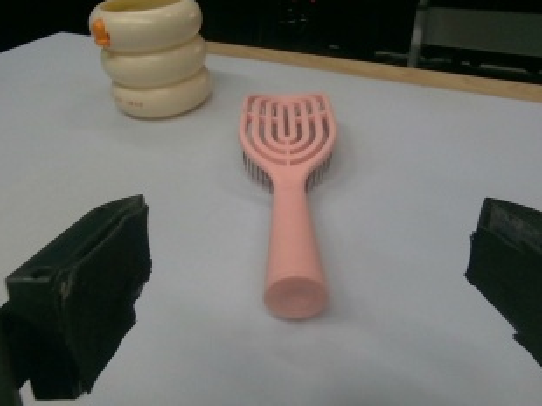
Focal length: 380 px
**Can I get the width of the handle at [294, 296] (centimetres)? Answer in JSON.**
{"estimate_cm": 2.5}

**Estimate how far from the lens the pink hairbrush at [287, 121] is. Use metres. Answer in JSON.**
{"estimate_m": 0.299}

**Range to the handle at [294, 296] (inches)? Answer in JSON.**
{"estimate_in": 7.0}

